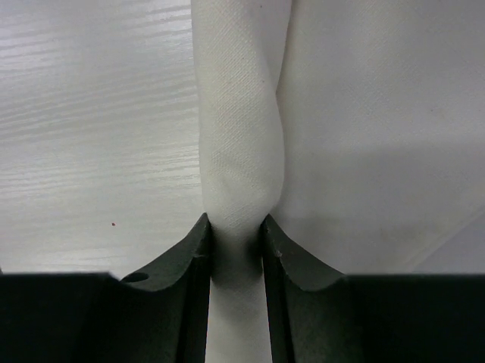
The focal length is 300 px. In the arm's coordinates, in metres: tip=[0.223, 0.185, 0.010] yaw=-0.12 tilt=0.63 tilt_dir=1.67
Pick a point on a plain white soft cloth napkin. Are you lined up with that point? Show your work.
Plain white soft cloth napkin: at (342, 107)
Going straight down, the gripper lands at: (237, 223)
Error right in the picture ≈ 0.048 m
Error up in the picture ≈ 0.056 m
Picture right, in the arm's axes = (cos(yaw), sin(yaw)) = (cos(-0.12), sin(-0.12)) = (0.993, -0.120)
Picture up, in the arm's axes = (-sin(yaw), cos(yaw)) = (0.120, 0.993)
Move = error right · picture right + error up · picture up = 0.048 · (0.993, -0.120) + 0.056 · (0.120, 0.993) = (0.054, 0.050) m
Goal = tip + move = (0.223, 0.185) + (0.054, 0.050) = (0.277, 0.235) m
Length of the move = √(0.054² + 0.050²) = 0.074 m
Lined up (within 0.02 m)? 0.074 ≥ 0.02, so no
